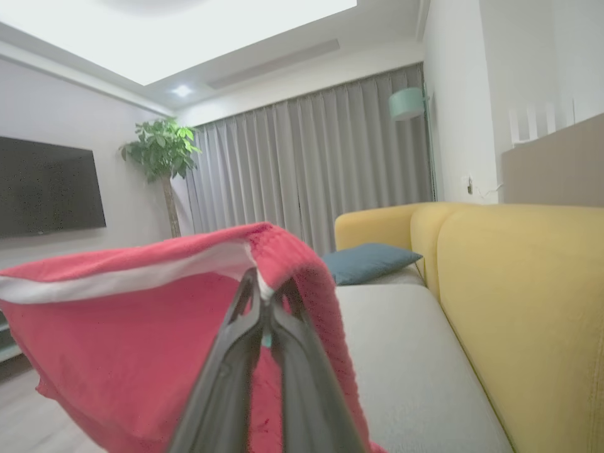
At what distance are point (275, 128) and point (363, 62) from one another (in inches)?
45.54

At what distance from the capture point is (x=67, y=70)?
2.58 m

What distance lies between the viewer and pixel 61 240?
2340 mm

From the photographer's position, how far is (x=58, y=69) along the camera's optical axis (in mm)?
2484

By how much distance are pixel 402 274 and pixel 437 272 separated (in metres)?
0.24

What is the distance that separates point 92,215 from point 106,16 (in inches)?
61.01

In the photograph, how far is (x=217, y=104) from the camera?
12.883 feet

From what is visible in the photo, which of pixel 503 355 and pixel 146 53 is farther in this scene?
pixel 146 53

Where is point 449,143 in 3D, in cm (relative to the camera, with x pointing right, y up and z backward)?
(111.8, 63.2, -255.6)

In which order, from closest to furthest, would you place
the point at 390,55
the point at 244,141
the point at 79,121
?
the point at 79,121
the point at 390,55
the point at 244,141

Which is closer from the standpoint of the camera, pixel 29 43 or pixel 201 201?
pixel 29 43

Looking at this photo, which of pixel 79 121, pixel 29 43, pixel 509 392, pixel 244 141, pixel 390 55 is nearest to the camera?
pixel 509 392

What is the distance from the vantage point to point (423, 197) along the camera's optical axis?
3510 millimetres

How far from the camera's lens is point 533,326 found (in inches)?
19.13

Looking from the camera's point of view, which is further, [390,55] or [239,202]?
[239,202]

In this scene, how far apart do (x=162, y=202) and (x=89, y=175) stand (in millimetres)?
1026

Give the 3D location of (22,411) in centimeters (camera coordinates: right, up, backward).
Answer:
(-133.8, -88.7, -123.4)

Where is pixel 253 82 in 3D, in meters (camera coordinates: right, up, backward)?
(-0.592, 1.727, -3.796)

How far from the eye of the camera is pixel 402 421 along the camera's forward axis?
55.1 cm

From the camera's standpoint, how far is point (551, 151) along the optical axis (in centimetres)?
106.2

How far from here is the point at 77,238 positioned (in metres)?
2.48

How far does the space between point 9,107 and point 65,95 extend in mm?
547

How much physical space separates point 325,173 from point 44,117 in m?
2.77
